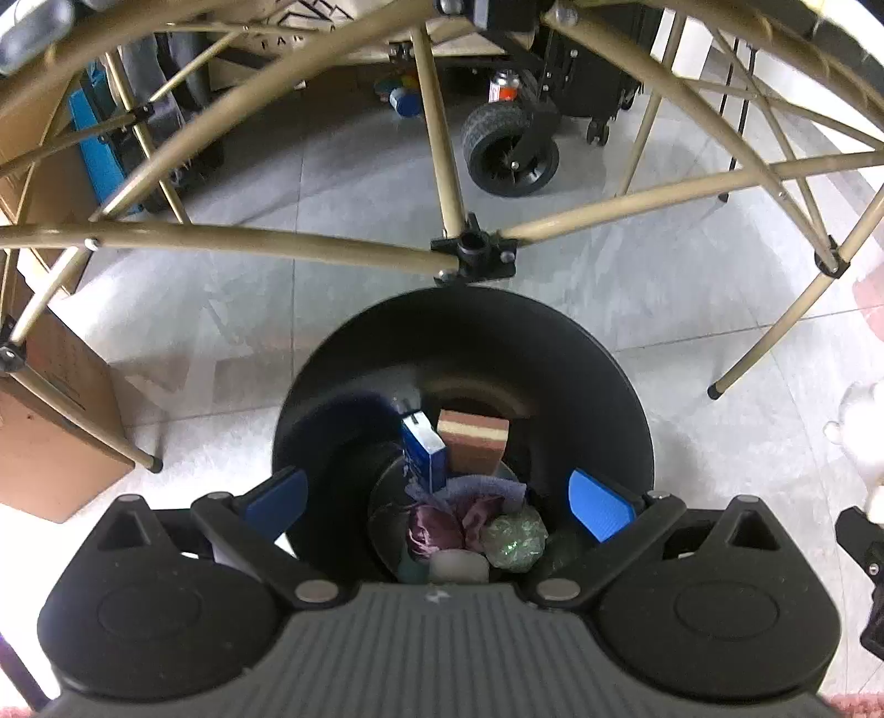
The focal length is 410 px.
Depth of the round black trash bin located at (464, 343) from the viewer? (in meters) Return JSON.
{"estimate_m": 0.328}
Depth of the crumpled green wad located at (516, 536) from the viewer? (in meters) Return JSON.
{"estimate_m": 0.361}
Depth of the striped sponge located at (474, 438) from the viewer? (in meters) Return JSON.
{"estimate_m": 0.398}
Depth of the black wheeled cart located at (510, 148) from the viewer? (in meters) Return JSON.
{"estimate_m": 0.635}
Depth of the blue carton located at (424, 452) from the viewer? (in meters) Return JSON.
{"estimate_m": 0.385}
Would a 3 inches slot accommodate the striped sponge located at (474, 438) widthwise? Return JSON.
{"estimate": true}
